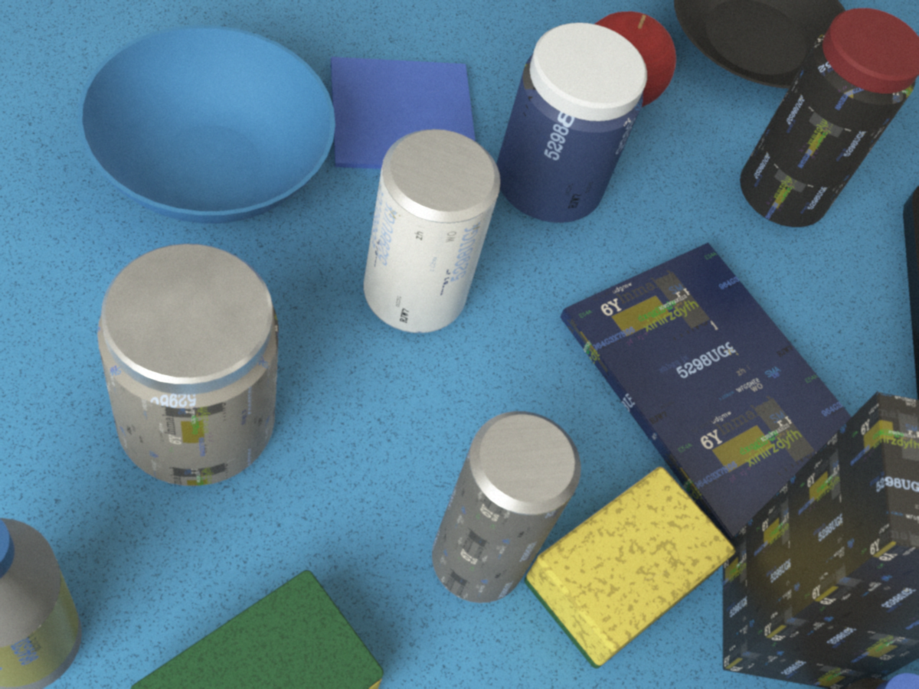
Which one's nearer, the book at (x=708, y=381) or the jar at (x=190, y=362)? Answer: The jar, by the look of it.
Report the point-to-point distance between the can at (x=429, y=228) and the book at (x=708, y=381). No need to be exact. Answer: approx 22cm
If I'm looking through this camera, how far away is the can at (x=429, y=228)? No need to be exact. Answer: Somewhere near 61cm.
How far is the spot at pixel (x=87, y=88) located from the jar at (x=190, y=362)? No need to be exact. Answer: They're about 26cm apart.
